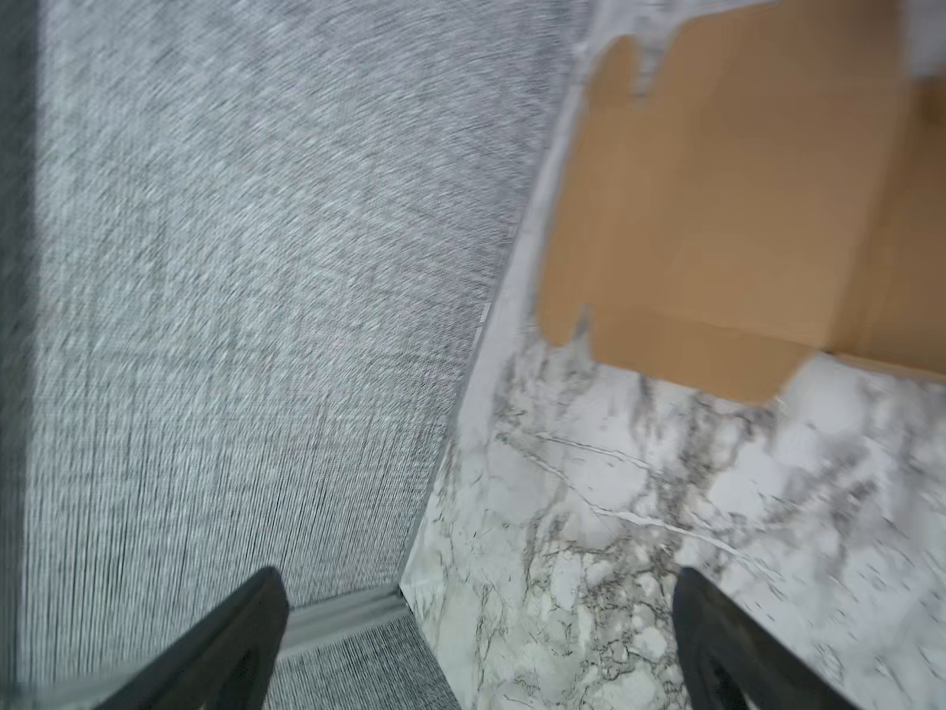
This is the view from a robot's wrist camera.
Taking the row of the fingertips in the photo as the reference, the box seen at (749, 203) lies above it.
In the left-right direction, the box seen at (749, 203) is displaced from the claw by 21.9 cm right.
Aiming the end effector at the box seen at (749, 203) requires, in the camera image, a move up.
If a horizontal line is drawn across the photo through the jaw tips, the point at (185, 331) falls above it.
